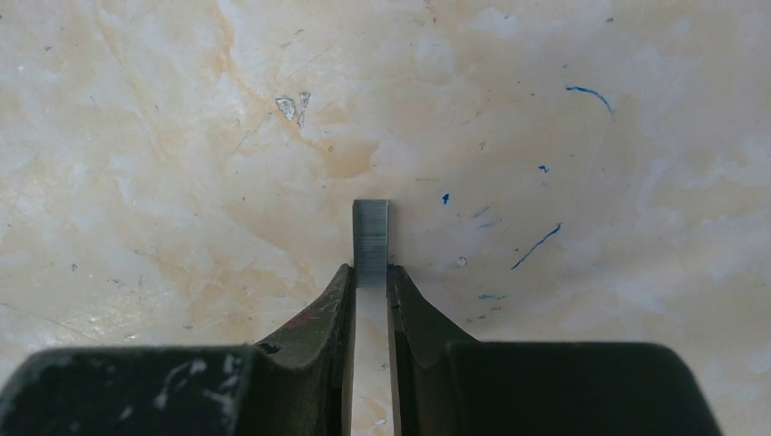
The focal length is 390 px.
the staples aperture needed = 0.5 inches.
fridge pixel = Not visible.
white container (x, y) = Not in frame.
